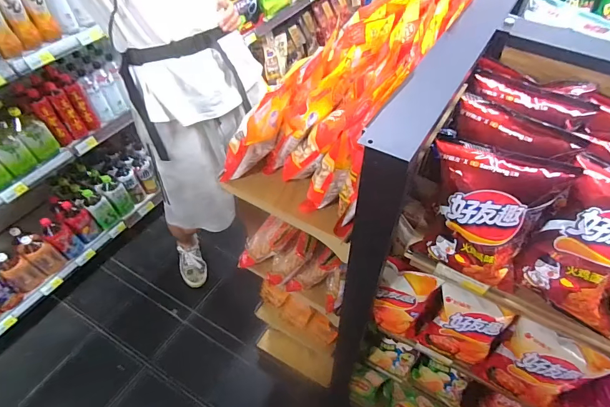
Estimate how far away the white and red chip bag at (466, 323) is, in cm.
72.3
